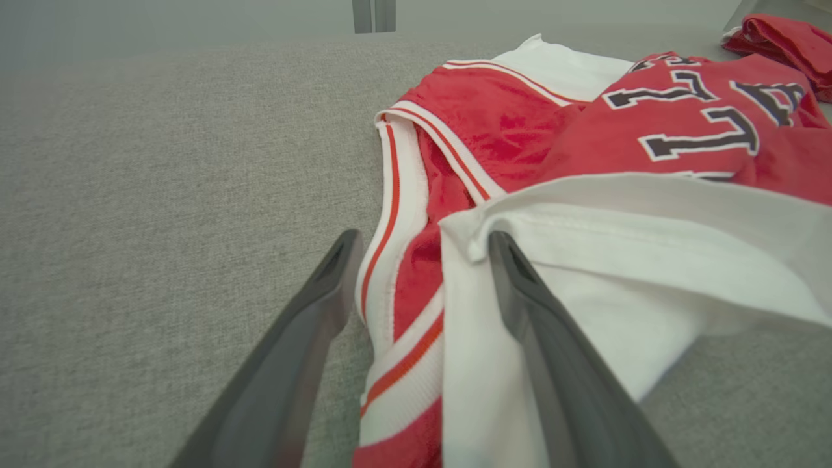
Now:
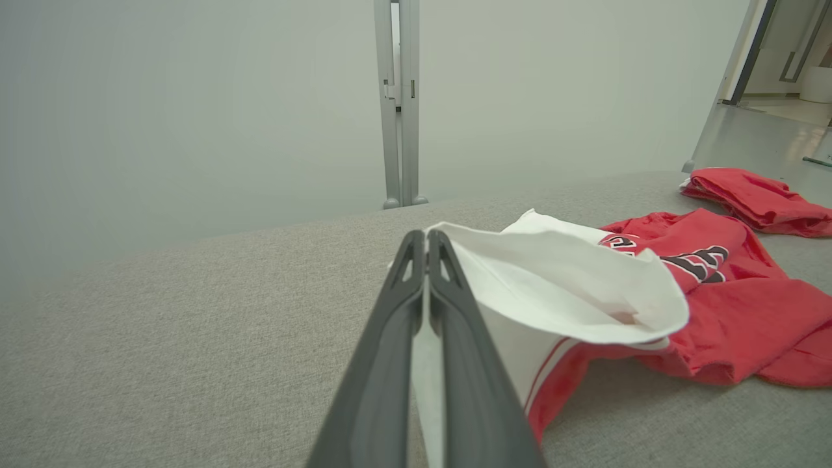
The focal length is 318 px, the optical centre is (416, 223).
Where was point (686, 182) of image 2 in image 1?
[734, 30]
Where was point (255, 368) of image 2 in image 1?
[108, 207]
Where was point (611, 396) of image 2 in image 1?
hidden
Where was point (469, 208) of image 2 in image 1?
[454, 33]
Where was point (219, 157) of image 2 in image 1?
out of view
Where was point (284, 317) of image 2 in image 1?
[163, 144]
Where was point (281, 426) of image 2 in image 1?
[130, 282]
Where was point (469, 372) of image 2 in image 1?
on the gripper
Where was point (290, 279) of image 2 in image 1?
[183, 99]
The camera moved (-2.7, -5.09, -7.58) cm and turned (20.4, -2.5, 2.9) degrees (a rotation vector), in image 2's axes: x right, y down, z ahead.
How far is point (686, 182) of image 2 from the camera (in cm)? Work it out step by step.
In image 1: (734, 30)
Lens distortion: too large to triangulate
Depth by eye ~ 46.2 cm
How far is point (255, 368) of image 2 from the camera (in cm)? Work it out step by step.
In image 1: (108, 207)
Lens distortion: too large to triangulate
Depth by eye ~ 22.2 cm
